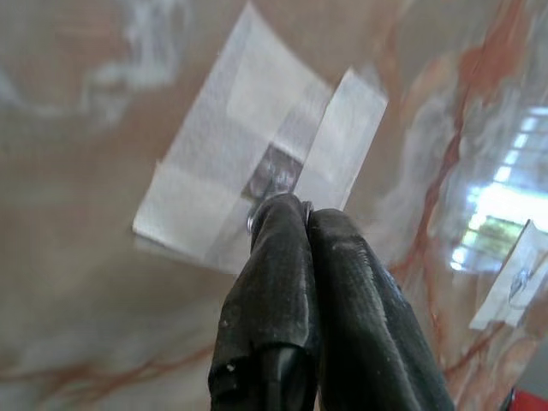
1. Depth ordering question: the spot at pixel column 395, row 86 in front of the spot at pixel column 237, row 182 relative to the camera? (Y/N)
N.
2. Depth ordering question: the spot at pixel column 354, row 174 in front of the spot at pixel column 146, row 151 relative to the camera? (Y/N)
N.
3. Depth ordering question: the spot at pixel column 353, row 276 in front of the spot at pixel column 273, row 134 relative to the camera? (Y/N)
Y.
4. What is the Euclidean distance between the spot at pixel column 353, row 276 and the spot at pixel column 273, row 134?
About 8.2 cm.
5. Please tell me the depth of the spot at pixel column 336, row 145 as seen from the camera.
About 15.0 cm.
6. dist the spot at pixel column 237, row 182 to the spot at pixel column 146, row 151?
About 3.5 cm.
